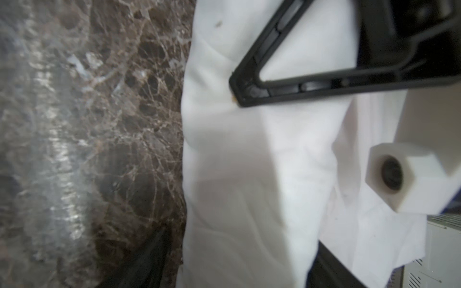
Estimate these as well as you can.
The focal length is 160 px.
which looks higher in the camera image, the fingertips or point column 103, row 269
In the camera image, the fingertips appear higher than point column 103, row 269.
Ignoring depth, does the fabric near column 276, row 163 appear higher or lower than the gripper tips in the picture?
In the picture, the fabric near column 276, row 163 appears higher than the gripper tips.
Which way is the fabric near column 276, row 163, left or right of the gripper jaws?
Right for the fabric near column 276, row 163.
